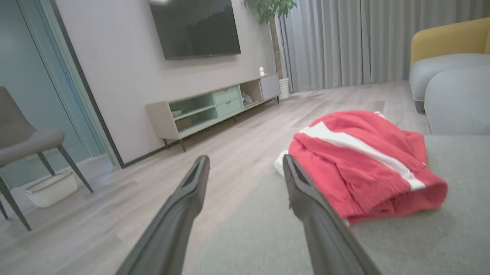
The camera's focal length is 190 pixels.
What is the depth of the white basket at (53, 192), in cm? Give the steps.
True size ≈ 20.3 cm
Endpoints: (47, 177), (57, 202)
Size in pixels = √((57 − 47)² + (202 − 177)²) = 27 px
Distance from the camera = focal length × true size ÷ size in pixels = 190 × 20.3 ÷ 27 = 142.9 cm
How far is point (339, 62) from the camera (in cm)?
328.0
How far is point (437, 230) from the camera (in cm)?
19.3
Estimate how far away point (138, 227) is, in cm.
92.3
